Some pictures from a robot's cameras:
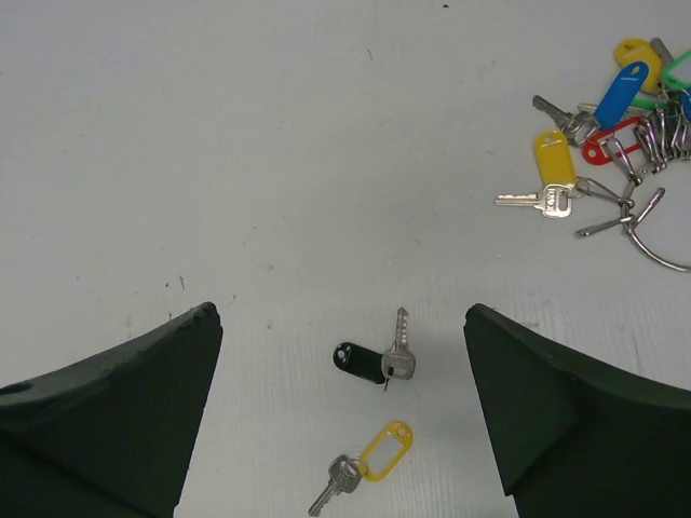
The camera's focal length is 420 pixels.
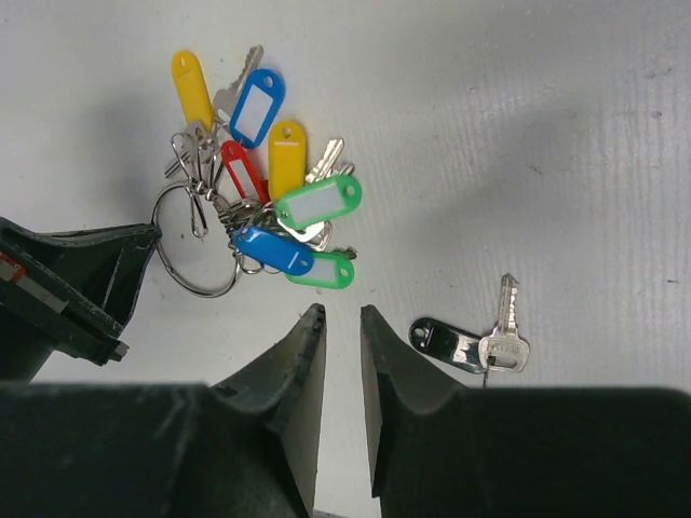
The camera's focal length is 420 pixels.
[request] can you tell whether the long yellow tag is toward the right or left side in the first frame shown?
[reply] Right
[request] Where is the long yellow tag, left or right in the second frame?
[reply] Left
